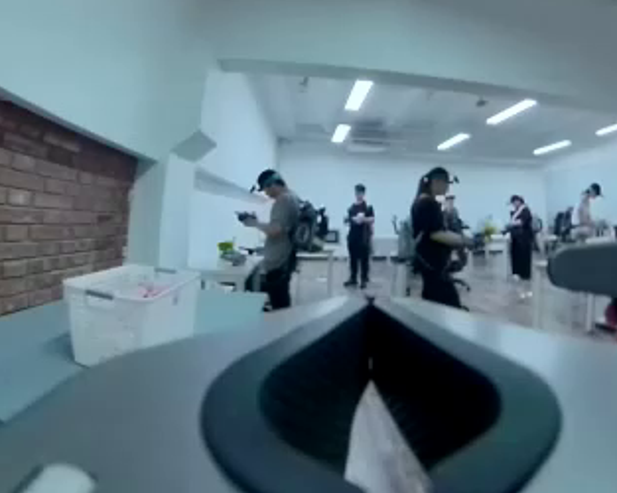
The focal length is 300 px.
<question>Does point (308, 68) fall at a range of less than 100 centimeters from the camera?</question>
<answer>no</answer>
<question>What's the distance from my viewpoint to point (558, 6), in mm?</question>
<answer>1489 millimeters</answer>
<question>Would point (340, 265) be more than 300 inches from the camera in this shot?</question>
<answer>no</answer>
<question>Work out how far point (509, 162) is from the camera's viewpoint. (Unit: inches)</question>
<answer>182.7 inches</answer>
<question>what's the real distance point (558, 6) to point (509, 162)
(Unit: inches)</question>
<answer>140.0 inches</answer>
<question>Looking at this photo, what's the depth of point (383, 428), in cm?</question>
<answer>180.8 centimeters</answer>
